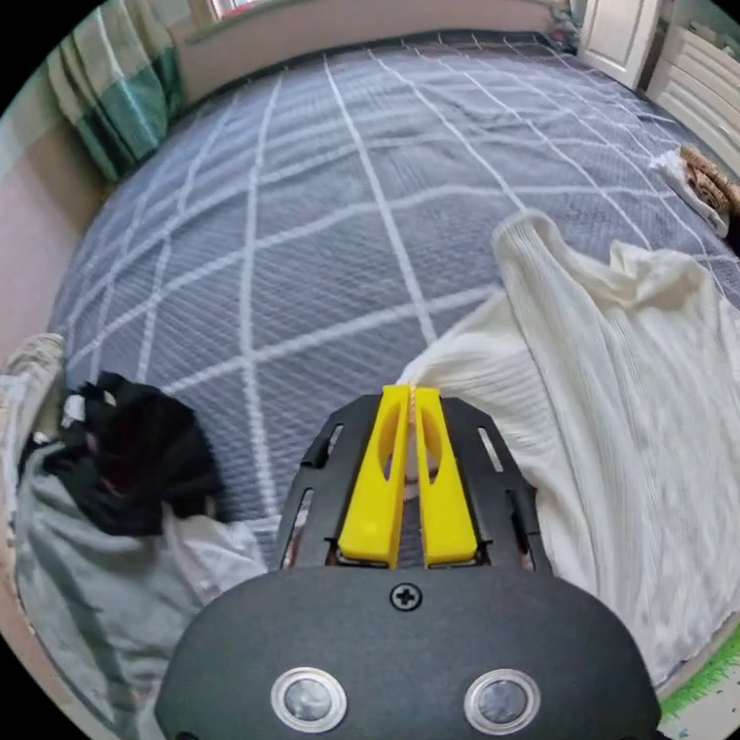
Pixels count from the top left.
1. Checking: how far is the spot at pixel [293, 242] from my camera right now? Use a full sentence.
The spot at pixel [293, 242] has a depth from the camera of 33.6 cm.
2. I wonder if the spot at pixel [436, 314] is further away from the camera than the spot at pixel [210, 214]. (Y/N)
N
3. Which of these two is further from the camera: the spot at pixel [260, 499], the spot at pixel [493, 201]? Use a full sentence.
Comparing how far the spot at pixel [260, 499] and the spot at pixel [493, 201] are from the camera, the farther is the spot at pixel [493, 201].
4. Guess how far the spot at pixel [304, 350] is from the lens. Use a full sentence.
From where the picture was taken, the spot at pixel [304, 350] is about 28.3 cm away.
5. If you measured straight from the spot at pixel [436, 314] to the spot at pixel [412, 320] with a ruler, what would you get? Use a full sentence.
A string stretched from the spot at pixel [436, 314] to the spot at pixel [412, 320] would measure 2.6 cm.
6. What's the depth to the spot at pixel [412, 320]? Use a full sentence.
The camera sees the spot at pixel [412, 320] at a depth of 27.4 cm.
